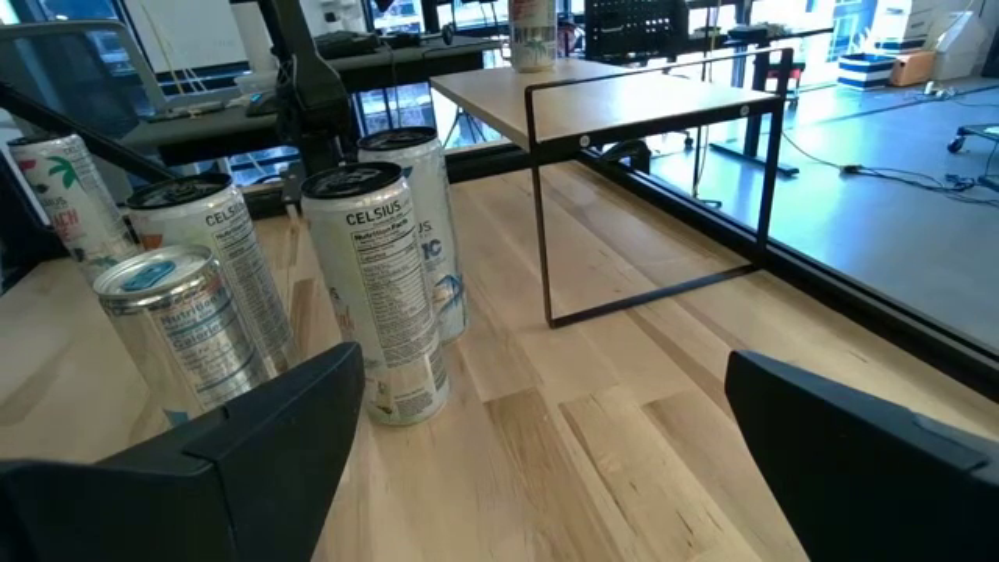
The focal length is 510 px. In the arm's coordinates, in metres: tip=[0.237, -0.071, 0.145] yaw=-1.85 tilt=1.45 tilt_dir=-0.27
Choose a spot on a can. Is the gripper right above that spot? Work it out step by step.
Can: pixel (359, 211)
Going straight down, the gripper lands: below the image
Error right in the image ≈ -0.085 m
Error up in the image ≈ 0.147 m
Image right, in the arm's axes = (cos(yaw), sin(yaw)) = (cos(-1.85), sin(-1.85)) = (-0.276, -0.961)
Image up, in the arm's axes = (-sin(yaw), cos(yaw)) = (0.961, -0.276)
Move = error right * image right + error up * image up = -0.085 * (-0.276, -0.961) + 0.147 * (0.961, -0.276) = (0.165, 0.041) m
Target = tip + move = (0.237, -0.071) + (0.165, 0.041) = (0.402, -0.030) m
Distance to move = sqrt(0.165^2 + 0.041^2) = 0.170 m
Lined up (within 0.02 m)? 0.170 >= 0.02, so no
